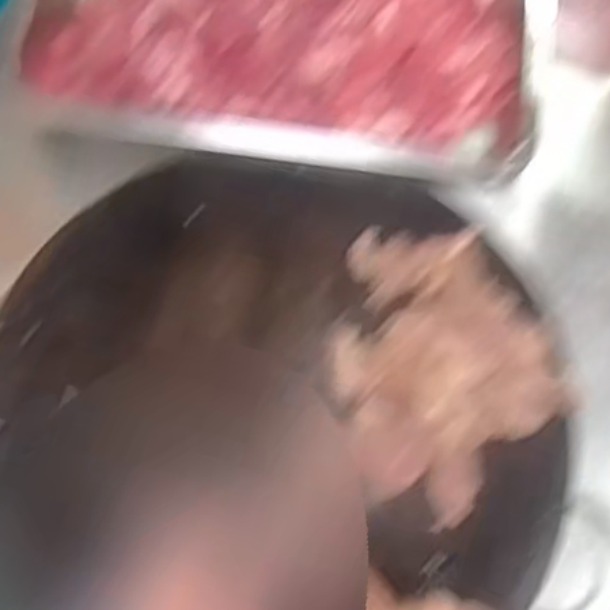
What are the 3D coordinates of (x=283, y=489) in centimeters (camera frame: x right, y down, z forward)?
(-1.0, 9.9, 48.6)

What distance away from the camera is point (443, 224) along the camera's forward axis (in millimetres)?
506

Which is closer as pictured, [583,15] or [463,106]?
[463,106]

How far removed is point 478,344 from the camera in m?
0.482

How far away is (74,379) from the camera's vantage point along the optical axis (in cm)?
51.5

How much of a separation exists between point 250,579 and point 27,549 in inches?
4.92

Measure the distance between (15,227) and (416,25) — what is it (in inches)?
11.96

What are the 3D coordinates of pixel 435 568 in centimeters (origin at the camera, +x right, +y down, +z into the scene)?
(7.1, 13.9, 47.2)

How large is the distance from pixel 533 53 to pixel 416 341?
21.3 cm

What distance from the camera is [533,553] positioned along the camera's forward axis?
47.8 cm

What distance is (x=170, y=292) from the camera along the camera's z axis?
1.738 feet

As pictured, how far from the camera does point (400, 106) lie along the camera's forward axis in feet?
1.816

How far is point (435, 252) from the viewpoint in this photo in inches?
19.78

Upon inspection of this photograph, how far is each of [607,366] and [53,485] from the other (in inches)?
13.26

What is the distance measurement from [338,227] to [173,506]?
7.18 inches

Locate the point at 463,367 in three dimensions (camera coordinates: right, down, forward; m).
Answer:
(0.089, 0.034, 0.477)

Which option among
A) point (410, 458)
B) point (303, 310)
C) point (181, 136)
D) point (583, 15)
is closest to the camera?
point (410, 458)

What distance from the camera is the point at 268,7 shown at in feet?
1.742

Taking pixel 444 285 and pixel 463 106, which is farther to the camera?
pixel 463 106

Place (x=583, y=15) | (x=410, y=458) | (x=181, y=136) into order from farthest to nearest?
(x=583, y=15) → (x=181, y=136) → (x=410, y=458)

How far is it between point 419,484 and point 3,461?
22.9 cm

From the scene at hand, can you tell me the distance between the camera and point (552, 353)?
0.491 meters

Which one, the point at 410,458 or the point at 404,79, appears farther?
the point at 404,79
